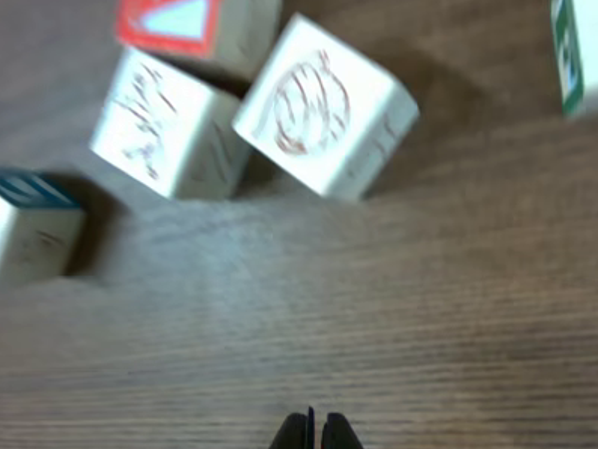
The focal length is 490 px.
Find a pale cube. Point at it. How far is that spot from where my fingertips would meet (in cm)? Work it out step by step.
Where the fingertips would meet: at (315, 436), depth ≈ 9.5 cm
Pale cube: at (329, 109), depth ≈ 10.9 cm
Ahead = object depth - fingertip depth = 10.9 - 9.5 = 1.4 cm
Right of the fingertips ≈ 0.3 cm
Down from the fingertips ≈ -6.8 cm
Total distance = sqrt(ahead^2 + right^2 + down^2) = sqrt(1.4^2 + 0.3^2 + (-6.8)^2) = 6.9 cm
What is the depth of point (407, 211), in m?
0.134
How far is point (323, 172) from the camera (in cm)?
11.1
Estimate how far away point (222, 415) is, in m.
0.161
